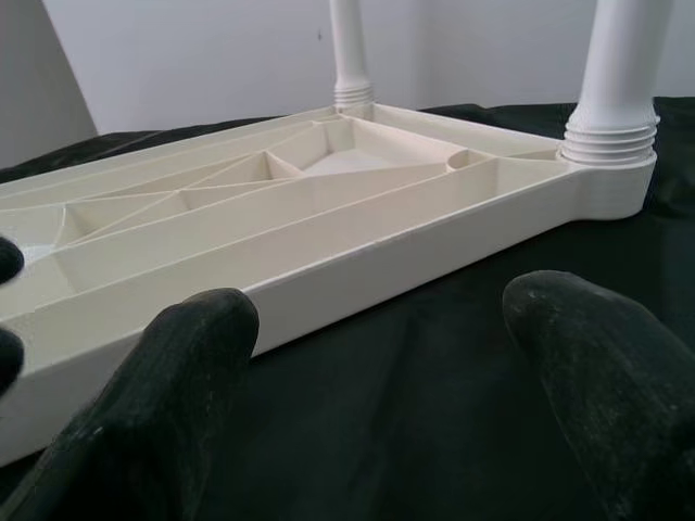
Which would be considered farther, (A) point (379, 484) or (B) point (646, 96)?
(B) point (646, 96)

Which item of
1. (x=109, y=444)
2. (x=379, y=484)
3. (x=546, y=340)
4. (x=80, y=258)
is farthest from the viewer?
(x=80, y=258)

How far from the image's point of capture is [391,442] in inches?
5.83

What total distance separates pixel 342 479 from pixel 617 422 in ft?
0.31

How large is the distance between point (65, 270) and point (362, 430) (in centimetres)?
16.9

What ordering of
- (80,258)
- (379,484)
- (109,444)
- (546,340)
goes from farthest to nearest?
(80,258) > (379,484) > (546,340) > (109,444)

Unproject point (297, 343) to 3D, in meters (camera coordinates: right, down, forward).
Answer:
(-0.023, 0.040, 0.201)

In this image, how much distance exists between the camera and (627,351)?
64 millimetres

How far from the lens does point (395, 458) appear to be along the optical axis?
142 millimetres

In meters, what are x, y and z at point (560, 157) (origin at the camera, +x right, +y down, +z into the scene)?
(0.126, -0.057, 0.259)

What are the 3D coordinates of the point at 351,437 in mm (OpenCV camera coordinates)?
(1, 63, 151)

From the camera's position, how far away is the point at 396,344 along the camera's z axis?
0.631 ft

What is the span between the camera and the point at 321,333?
206 millimetres

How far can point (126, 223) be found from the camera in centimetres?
25.9

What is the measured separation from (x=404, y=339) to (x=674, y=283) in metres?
0.13

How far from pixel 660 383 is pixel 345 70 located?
46.7 centimetres

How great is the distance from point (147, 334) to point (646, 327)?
0.08m

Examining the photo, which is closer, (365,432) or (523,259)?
(365,432)

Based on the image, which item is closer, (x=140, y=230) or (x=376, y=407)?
(x=376, y=407)

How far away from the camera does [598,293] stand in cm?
7.9

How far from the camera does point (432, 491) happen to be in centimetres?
12.9

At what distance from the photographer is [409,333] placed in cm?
19.8

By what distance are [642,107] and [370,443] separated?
0.730 feet
